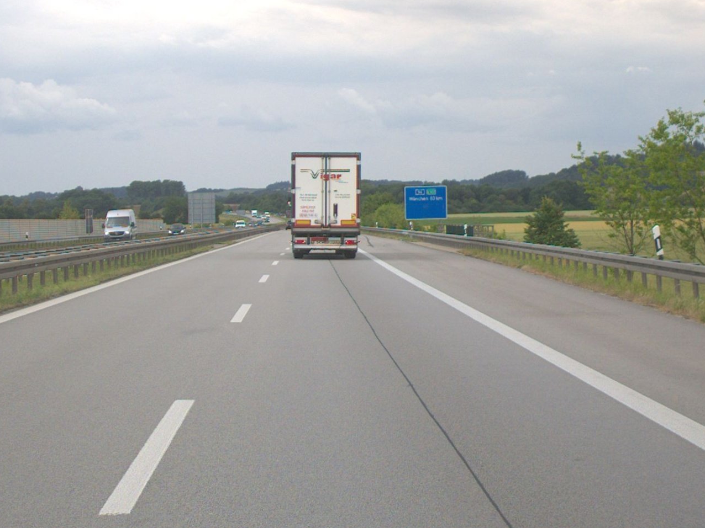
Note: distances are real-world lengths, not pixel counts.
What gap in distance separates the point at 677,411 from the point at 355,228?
181 ft

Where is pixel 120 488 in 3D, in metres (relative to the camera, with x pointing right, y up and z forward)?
(-1.29, -1.24, 10.48)

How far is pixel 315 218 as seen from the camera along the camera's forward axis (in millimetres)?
69950

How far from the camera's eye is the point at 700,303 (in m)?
30.6

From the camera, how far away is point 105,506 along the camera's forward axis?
32.9ft

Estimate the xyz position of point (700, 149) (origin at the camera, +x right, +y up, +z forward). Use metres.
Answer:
(10.25, 3.35, 56.12)

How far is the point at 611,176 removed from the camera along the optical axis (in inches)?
2902

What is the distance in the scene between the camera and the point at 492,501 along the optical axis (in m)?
10.2

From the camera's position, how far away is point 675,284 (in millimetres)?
37546

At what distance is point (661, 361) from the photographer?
66.0 feet

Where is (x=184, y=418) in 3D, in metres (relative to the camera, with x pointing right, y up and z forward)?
(-1.26, -1.15, 14.21)

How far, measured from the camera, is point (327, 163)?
229 feet

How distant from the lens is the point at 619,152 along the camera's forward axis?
75550 mm
